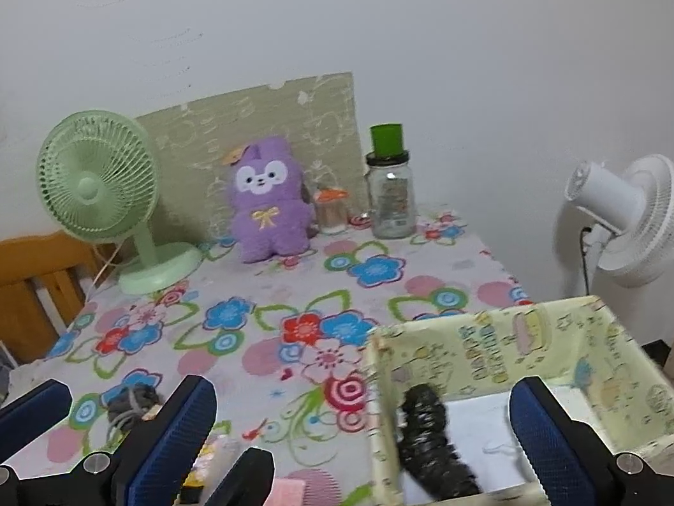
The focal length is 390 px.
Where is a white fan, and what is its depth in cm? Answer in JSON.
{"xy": [643, 211], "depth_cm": 62.4}
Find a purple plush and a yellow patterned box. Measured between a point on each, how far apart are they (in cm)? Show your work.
Purple plush: pixel (270, 223), depth ≈ 63.8 cm
Yellow patterned box: pixel (575, 343), depth ≈ 30.5 cm
Offset across the image ≈ 36.8 cm
Depth offset = 63.8 − 30.5 = 33.3 cm
Total distance = √(offset across the image² + depth offset²) = √(36.8² + 33.3²) = 49.6 cm
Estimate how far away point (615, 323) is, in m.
0.257
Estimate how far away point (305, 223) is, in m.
0.668
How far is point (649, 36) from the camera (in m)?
0.638
